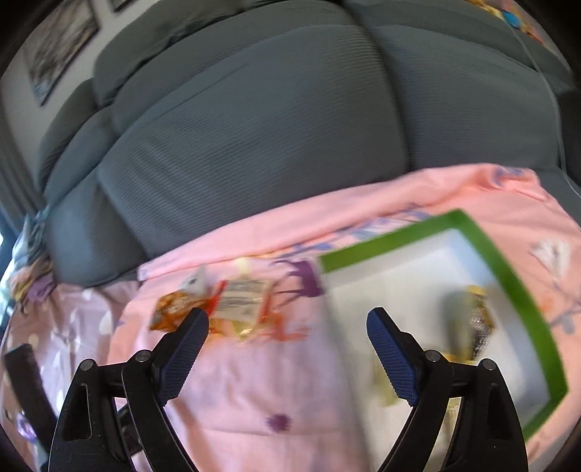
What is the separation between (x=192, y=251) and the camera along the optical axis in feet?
1.387

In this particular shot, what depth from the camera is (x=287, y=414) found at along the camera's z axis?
189mm

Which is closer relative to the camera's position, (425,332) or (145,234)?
(425,332)

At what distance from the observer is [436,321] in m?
0.201

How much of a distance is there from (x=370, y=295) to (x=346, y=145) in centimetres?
24.6

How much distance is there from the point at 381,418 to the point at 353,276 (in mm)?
180

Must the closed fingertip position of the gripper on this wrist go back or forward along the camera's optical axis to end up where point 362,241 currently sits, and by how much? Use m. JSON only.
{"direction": "forward", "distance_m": 0.098}

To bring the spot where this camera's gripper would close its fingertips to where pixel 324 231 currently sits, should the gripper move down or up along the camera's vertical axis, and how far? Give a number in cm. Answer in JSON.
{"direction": "up", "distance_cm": 6.4}

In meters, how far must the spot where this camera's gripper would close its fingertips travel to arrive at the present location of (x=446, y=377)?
0.093

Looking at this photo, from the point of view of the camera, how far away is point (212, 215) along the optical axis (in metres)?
0.401

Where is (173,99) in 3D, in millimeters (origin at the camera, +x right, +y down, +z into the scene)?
(-224, -290, 321)

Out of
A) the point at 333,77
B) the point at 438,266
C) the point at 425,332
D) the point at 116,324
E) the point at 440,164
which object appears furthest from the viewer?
the point at 116,324

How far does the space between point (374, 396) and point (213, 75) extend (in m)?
0.524

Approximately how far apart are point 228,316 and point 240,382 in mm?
91

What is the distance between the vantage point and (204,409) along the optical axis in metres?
0.215

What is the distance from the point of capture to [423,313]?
21.4cm

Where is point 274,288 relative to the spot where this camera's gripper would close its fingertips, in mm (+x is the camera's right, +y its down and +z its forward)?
(-22, 22, 191)

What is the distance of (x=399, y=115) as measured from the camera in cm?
33.3

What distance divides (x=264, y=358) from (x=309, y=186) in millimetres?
277

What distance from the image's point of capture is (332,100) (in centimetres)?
29.8

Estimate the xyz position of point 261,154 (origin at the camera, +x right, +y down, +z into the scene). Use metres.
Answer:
(-0.044, -0.155, 0.344)

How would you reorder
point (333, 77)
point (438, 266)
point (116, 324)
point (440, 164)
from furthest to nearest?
point (116, 324)
point (440, 164)
point (333, 77)
point (438, 266)

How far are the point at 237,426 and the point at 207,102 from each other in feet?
1.571

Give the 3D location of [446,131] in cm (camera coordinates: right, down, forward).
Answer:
(29.9, -22.2, 30.4)

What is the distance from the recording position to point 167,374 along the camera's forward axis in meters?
0.062

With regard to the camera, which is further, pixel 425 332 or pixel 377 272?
pixel 377 272
